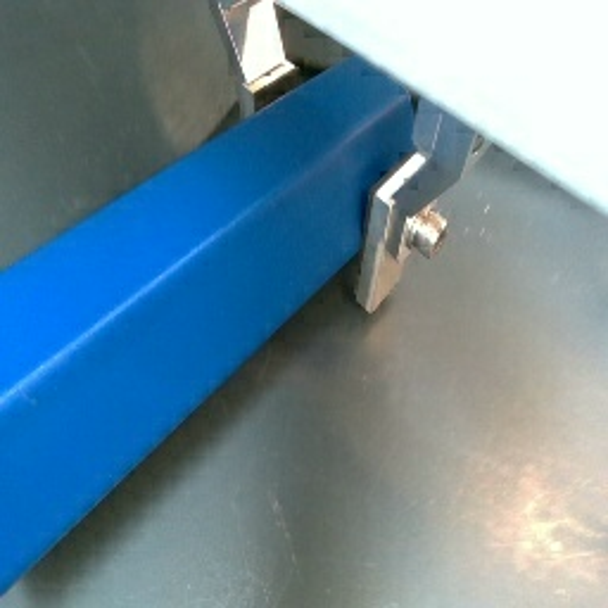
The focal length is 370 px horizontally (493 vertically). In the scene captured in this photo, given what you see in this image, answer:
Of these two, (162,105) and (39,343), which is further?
(162,105)

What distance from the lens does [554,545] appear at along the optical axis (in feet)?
0.348

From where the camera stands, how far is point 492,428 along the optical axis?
0.122 metres

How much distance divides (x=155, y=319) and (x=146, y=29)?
0.385 ft

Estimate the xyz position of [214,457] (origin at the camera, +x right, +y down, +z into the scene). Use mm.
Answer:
(-25, 35, 115)

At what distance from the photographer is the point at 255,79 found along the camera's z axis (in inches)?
6.00

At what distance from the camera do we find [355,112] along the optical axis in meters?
0.131

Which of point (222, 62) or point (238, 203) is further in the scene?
point (222, 62)

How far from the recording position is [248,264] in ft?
0.365

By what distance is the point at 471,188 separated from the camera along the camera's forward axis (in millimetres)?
180

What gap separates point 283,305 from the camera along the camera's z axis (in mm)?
127

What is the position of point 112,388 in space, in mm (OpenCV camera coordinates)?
(-47, 16, 94)

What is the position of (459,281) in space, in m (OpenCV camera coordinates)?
(0.067, -0.008, 0.152)

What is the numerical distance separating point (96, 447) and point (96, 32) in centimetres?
12.3

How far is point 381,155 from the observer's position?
0.137 m

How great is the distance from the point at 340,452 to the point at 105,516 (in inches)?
2.78

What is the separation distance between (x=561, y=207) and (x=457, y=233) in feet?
0.188

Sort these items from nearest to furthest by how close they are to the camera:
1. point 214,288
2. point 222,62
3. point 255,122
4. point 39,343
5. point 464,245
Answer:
point 39,343 → point 214,288 → point 255,122 → point 464,245 → point 222,62

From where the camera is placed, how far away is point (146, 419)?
10.4 centimetres

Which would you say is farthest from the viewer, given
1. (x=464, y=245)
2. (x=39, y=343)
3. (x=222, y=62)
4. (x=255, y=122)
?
(x=222, y=62)

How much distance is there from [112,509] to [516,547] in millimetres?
117

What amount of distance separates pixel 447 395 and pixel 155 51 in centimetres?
16.2
